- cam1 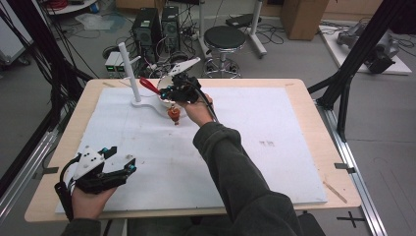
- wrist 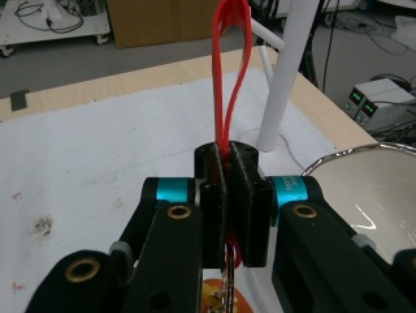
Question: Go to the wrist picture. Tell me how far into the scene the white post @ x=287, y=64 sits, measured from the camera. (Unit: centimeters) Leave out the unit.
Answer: 24.7

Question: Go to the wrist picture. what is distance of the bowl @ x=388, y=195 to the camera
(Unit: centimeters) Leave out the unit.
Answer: 22.9

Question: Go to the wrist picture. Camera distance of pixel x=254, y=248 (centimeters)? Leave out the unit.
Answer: 8.1

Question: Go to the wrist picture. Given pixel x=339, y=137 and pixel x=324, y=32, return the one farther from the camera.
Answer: pixel x=324, y=32

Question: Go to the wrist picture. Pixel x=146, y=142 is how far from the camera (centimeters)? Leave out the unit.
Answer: 34.5

